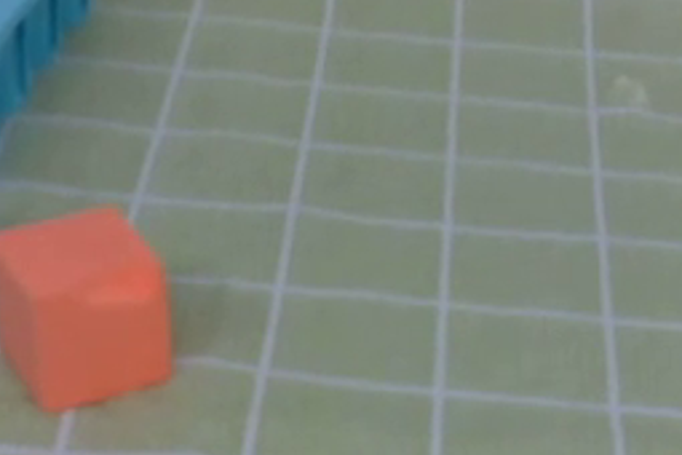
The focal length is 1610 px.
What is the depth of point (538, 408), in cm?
44.7
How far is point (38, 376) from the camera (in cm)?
42.1
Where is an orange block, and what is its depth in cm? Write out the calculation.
Location: (78, 282)
Endpoints: (61, 217), (102, 399)
Apparent span = √((102 − 61)² + (399 − 217)²) = 187 px
True span ≈ 5.0 cm
Depth = focal length × true span ÷ apparent span = 1610 × 5.0 ÷ 187 = 43.0 cm
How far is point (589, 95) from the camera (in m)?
0.58
